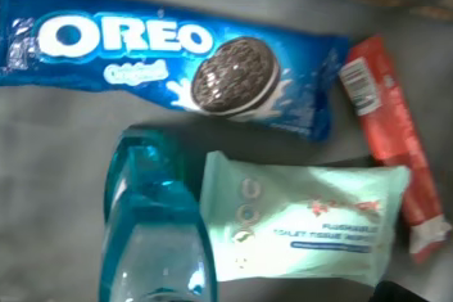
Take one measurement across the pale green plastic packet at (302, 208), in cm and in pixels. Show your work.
Physical size ≈ 6.5 cm
Endpoints: (298, 276), (306, 167)
Size in the image = √((306 - 298)² + (276 - 167)²) = 109 px
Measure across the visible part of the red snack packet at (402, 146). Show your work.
Physical size ≈ 2.9 cm
Endpoints: (375, 158), (419, 140)
Size in the image = √((419 - 375)² + (158 - 140)²) = 48 px
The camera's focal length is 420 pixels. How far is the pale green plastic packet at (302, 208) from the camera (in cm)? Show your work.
Depth = focal length × physical size / size in the image = 420 × 6.5 / 109 = 25.0 cm
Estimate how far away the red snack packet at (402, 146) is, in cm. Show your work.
Depth = focal length × physical size / size in the image = 420 × 2.9 / 48 = 25.4 cm
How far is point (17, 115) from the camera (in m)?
0.240
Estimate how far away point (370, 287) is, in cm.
28.5
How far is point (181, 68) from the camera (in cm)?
21.5
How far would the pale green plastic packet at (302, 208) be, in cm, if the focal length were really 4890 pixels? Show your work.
Depth = focal length × physical size / size in the image = 4890 × 6.5 / 109 = 291.6 cm
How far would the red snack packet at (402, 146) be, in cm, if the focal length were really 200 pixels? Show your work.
Depth = focal length × physical size / size in the image = 200 × 2.9 / 48 = 12.1 cm
